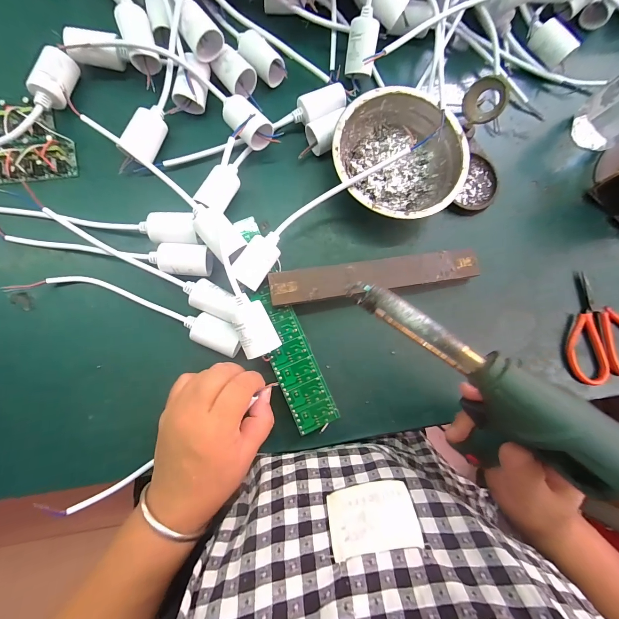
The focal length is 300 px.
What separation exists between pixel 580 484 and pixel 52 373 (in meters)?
0.399

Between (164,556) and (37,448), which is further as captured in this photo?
(37,448)

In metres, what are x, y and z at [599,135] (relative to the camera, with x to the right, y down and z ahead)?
(0.328, -0.197, 0.336)

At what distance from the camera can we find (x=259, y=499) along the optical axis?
0.208 metres

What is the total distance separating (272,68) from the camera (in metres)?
0.291

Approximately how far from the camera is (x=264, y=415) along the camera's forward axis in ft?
0.802

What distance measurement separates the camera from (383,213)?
0.271m

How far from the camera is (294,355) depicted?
0.276 metres

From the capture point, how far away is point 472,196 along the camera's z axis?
0.318 metres

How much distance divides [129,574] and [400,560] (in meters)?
0.185

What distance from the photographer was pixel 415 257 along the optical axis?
0.962 feet

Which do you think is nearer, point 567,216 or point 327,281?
point 327,281

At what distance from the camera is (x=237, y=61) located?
0.280 m

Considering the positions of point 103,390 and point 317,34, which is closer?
point 103,390

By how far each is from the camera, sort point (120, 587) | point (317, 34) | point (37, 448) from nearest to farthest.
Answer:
point (120, 587) < point (37, 448) < point (317, 34)

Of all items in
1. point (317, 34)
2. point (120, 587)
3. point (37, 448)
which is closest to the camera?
point (120, 587)

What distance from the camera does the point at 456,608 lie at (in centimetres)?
15.9

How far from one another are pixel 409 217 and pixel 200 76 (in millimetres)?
240

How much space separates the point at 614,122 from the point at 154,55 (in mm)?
497

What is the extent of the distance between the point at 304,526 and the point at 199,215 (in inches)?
9.83

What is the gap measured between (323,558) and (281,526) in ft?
0.101

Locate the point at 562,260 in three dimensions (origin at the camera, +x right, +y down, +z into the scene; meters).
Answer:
(0.276, -0.053, 0.324)

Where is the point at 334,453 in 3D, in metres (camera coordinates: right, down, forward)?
(0.021, 0.118, 0.243)
